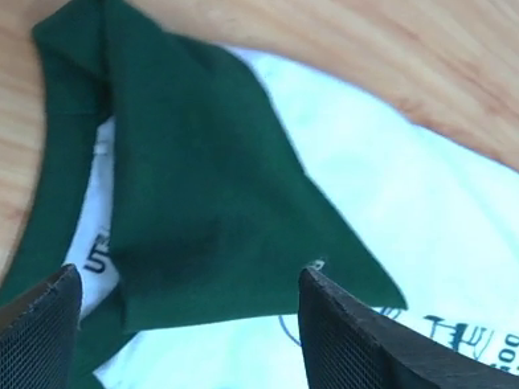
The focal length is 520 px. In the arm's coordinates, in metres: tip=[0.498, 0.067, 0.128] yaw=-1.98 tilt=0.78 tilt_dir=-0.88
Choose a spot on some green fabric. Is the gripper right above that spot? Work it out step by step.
Green fabric: pixel (219, 215)
Going straight down, the gripper lands at: (94, 214)
Offset right in the image ≈ 0.059 m
Offset up in the image ≈ -0.001 m
Image right, in the arm's axes = (cos(yaw), sin(yaw)) = (cos(-1.98), sin(-1.98)) = (-0.398, -0.917)
Image up, in the arm's axes = (-sin(yaw), cos(yaw)) = (0.917, -0.398)
Move = offset right × image right + offset up × image up = 0.059 × (-0.398, -0.917) + (-0.001) × (0.917, -0.398) = (-0.024, -0.054) m
Target = tip + move = (0.498, 0.067) + (-0.024, -0.054) = (0.474, 0.013) m
Distance to move = √((-0.024)² + (-0.054)²) = 0.059 m
Lined up (within 0.02 m)? 0.059 ≥ 0.02, so no
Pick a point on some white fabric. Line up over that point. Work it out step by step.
White fabric: pixel (495, 258)
Going straight down, the gripper lands at: (94, 214)
Offset right in the image ≈ 0.298 m
Offset up in the image ≈ -0.055 m
Image right, in the arm's axes = (cos(yaw), sin(yaw)) = (cos(-1.98), sin(-1.98)) = (-0.398, -0.917)
Image up, in the arm's axes = (-sin(yaw), cos(yaw)) = (0.917, -0.398)
Move = offset right × image right + offset up × image up = 0.298 × (-0.398, -0.917) + (-0.055) × (0.917, -0.398) = (-0.169, -0.251) m
Target = tip + move = (0.498, 0.067) + (-0.169, -0.251) = (0.329, -0.184) m
Distance to move = √((-0.169)² + (-0.251)²) = 0.303 m
Lined up already (within 0.02 m)? 0.303 ≥ 0.02, so no
